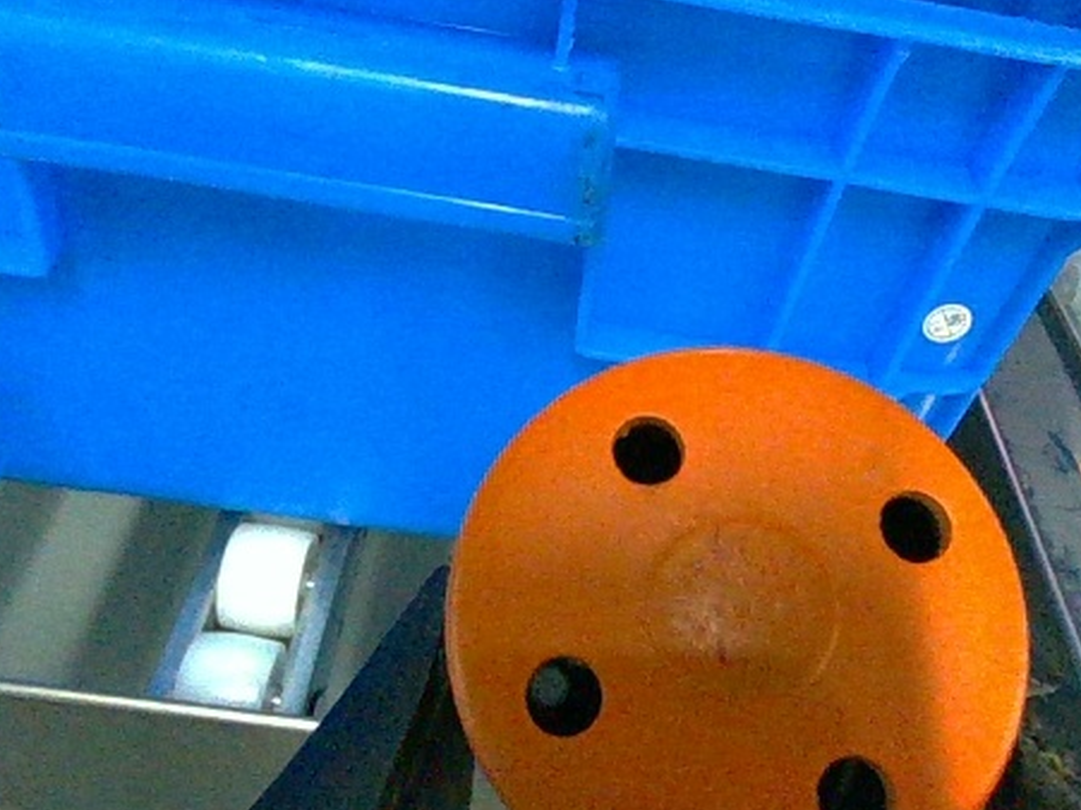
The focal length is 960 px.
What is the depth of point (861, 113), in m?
0.157
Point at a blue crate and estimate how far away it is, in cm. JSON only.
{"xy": [375, 185], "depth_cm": 15.0}
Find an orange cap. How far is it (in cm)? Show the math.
Position in the image: (737, 633)
Endpoints: (444, 642), (1029, 642)
Size in pixels = 1029 - 444 = 585 px
Physical size ~ 4.5 cm
Distance from the camera = focal length * physical size / size in pixels = 960 * 4.5 / 585 = 7.4 cm
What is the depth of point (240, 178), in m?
0.150
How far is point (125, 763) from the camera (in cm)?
22.2
